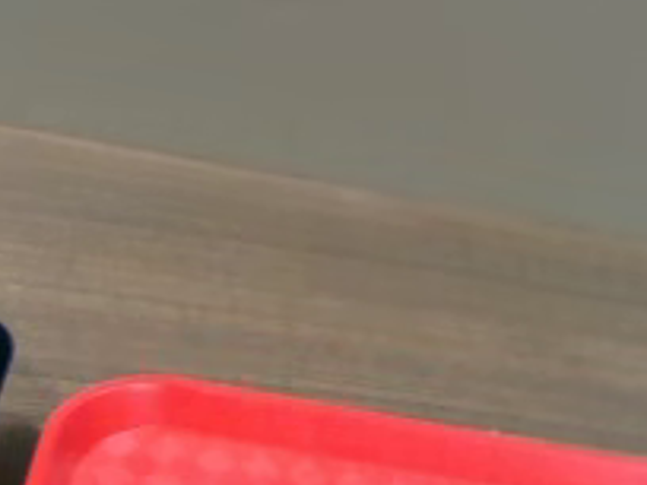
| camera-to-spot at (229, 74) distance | 0.595 m |
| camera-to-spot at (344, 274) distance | 0.533 m |
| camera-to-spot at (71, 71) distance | 0.588 m |
